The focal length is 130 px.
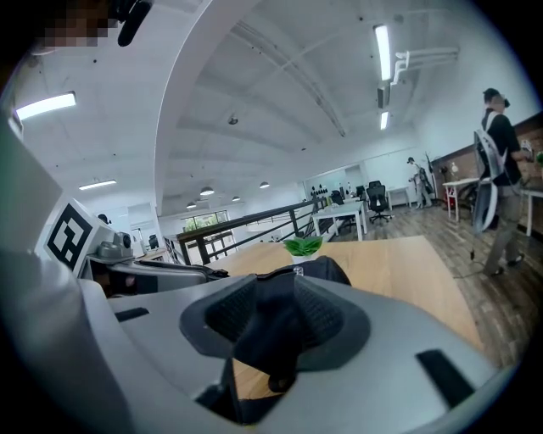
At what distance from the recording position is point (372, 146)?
3.965 metres

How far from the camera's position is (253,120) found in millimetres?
3203

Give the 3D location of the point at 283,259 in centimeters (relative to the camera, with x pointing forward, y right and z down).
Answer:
(65.6, 5.6, 25.3)

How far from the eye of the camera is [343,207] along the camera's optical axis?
90.22 inches

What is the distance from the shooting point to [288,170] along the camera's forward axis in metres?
6.147

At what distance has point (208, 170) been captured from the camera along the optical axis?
4975mm

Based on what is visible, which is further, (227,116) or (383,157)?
(383,157)

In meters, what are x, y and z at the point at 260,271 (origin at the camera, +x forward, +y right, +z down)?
(0.578, -0.060, 0.284)

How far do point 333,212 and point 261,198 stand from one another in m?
4.627

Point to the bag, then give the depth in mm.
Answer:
(318,270), 161 mm

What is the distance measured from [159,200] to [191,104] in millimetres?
2932

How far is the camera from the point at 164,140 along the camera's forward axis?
1.117 meters

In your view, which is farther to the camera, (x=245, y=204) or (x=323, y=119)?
(x=245, y=204)

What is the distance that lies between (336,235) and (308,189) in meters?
3.599

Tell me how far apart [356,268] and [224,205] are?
660.7 centimetres

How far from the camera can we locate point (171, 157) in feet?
11.450

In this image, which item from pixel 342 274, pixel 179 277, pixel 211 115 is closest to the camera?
pixel 179 277

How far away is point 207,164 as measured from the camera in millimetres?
4595
